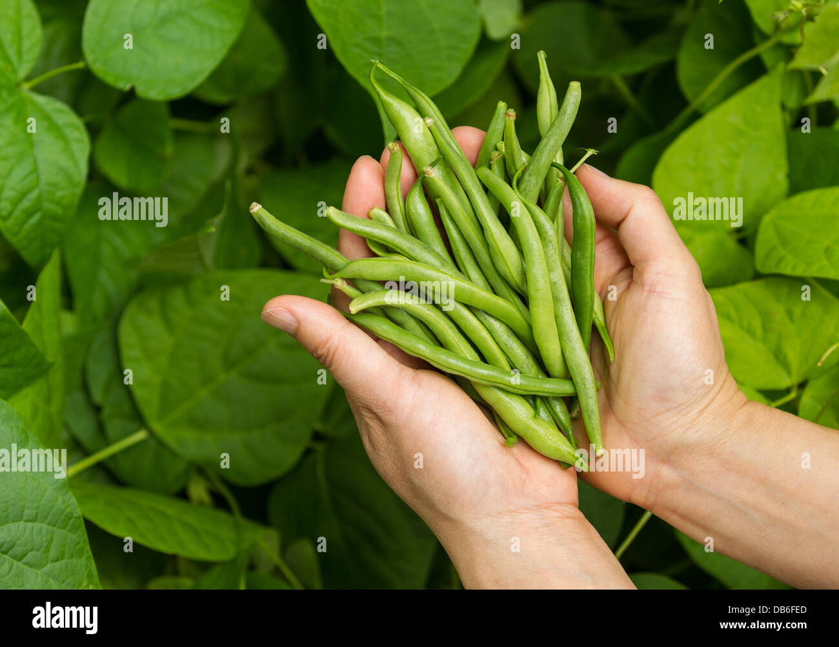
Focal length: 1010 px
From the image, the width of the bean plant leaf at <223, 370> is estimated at 98 millimeters.
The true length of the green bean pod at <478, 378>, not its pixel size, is 101 millimeters.
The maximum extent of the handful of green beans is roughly 163 millimeters.
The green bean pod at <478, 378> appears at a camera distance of 350 millimeters.
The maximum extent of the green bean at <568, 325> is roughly 102 millimeters.
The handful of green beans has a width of 93 millimeters.
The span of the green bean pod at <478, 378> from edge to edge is 9 millimeters.
